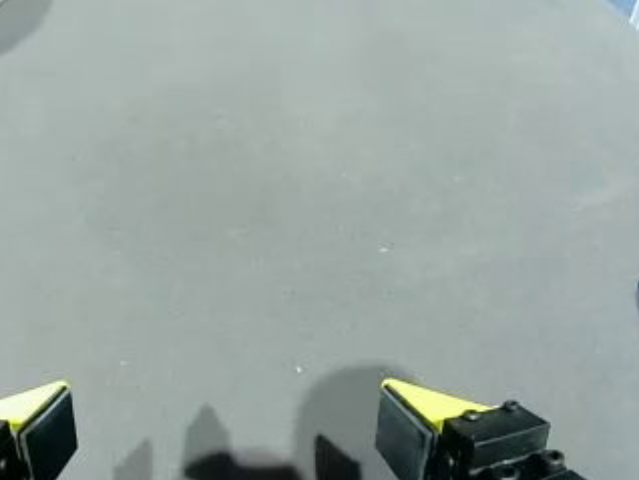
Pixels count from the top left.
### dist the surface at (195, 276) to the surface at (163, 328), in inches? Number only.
1.5

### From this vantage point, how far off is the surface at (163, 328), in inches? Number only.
8.9

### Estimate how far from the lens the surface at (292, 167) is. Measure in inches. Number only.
11.2

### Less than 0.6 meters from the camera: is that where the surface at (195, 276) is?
yes

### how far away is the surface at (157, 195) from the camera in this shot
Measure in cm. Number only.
27.0

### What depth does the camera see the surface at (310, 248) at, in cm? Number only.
25.7

